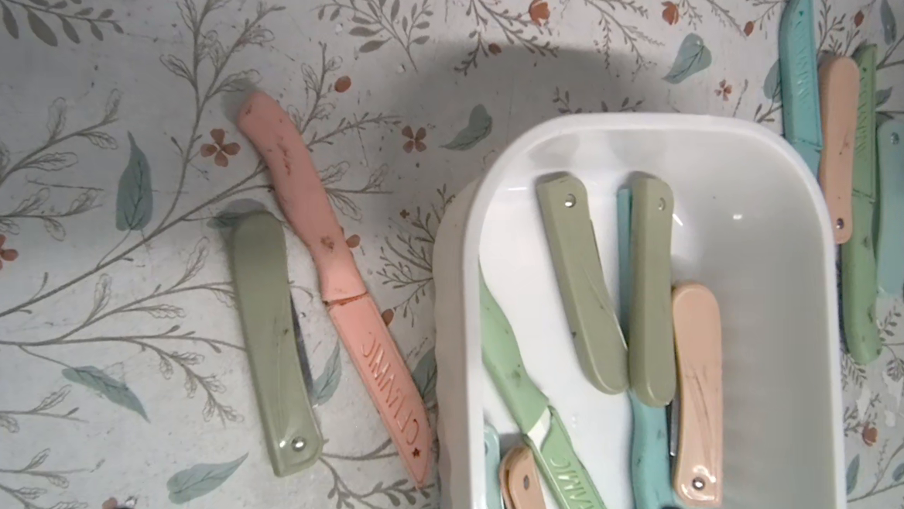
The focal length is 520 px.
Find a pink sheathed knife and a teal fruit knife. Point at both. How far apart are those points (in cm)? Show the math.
Pink sheathed knife: pixel (272, 130), depth: about 20.6 cm
Teal fruit knife: pixel (798, 27), depth: about 28.9 cm
Gap across the image: about 28.2 cm
Depth gap = 28.9 - 20.6 = 8.3 cm
Straight-line distance = sqrt(gap across the image^2 + depth gap^2) = sqrt(28.2^2 + 8.3^2) = 29.4 cm
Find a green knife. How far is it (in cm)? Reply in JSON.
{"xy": [529, 407], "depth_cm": 23.5}
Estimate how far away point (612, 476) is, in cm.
25.3
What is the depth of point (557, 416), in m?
0.241
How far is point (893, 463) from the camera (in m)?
0.309
